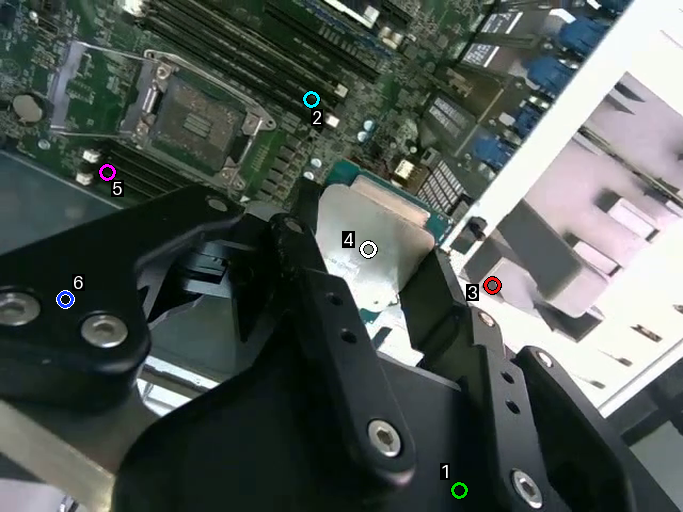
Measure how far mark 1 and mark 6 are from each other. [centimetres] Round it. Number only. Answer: 7
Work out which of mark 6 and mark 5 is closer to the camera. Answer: mark 6
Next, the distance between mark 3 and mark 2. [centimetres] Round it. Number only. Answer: 24
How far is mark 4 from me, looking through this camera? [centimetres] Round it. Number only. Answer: 14
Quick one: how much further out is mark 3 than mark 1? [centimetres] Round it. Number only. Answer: 34
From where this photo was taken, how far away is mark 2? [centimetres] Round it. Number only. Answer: 31
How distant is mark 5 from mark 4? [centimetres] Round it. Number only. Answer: 28
